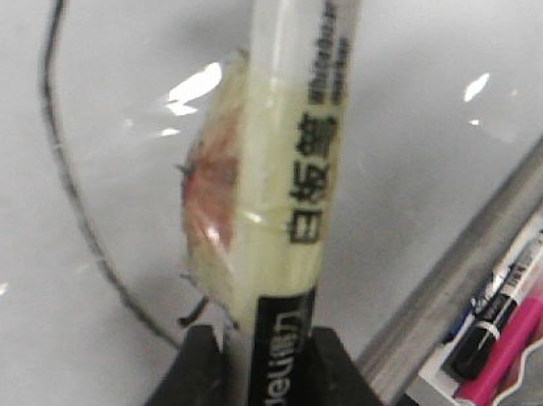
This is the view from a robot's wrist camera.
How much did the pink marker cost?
The photo can't tell me what the pink marker cost.
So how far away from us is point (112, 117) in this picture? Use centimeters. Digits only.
16.2
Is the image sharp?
No, it's somewhat blurry
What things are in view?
Markers, a dark cord, a reddish-yellow object, a grey bar, dark gripper fingers
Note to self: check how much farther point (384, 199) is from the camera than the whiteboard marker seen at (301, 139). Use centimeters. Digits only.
14.8
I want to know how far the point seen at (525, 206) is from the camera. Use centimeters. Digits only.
27.6
